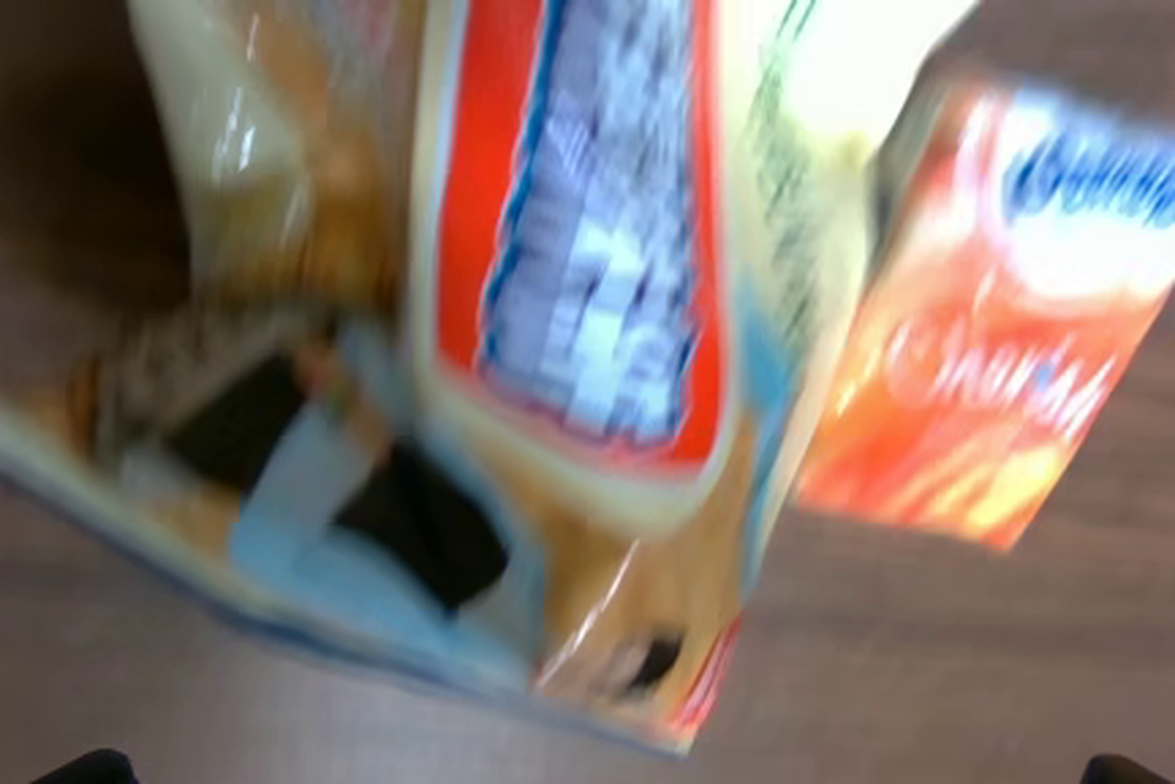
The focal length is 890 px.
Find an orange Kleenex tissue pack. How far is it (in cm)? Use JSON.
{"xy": [1056, 202], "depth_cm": 13.2}
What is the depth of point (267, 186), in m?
0.128
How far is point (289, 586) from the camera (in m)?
0.119
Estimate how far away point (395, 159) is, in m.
0.101
